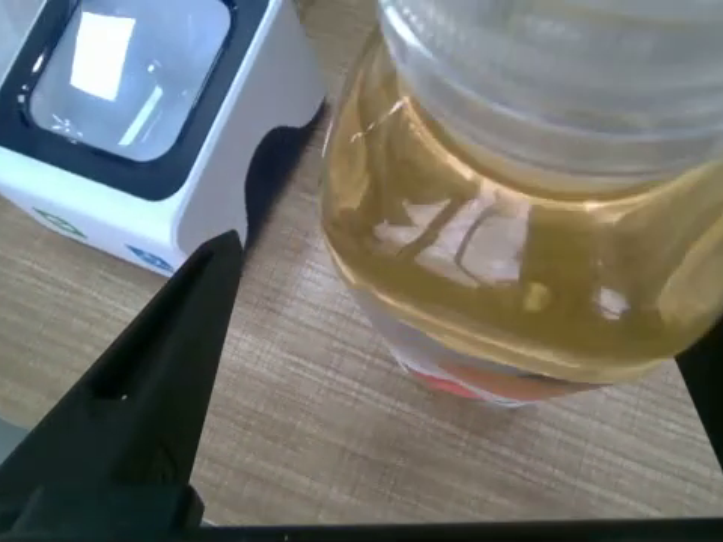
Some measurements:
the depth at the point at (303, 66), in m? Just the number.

0.203

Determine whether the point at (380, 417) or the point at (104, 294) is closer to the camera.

point at (380, 417)

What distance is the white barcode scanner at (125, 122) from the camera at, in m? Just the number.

0.181

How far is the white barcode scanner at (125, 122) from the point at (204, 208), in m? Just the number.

0.043

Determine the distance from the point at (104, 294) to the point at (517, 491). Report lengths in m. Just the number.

0.193

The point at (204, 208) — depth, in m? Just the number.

0.176

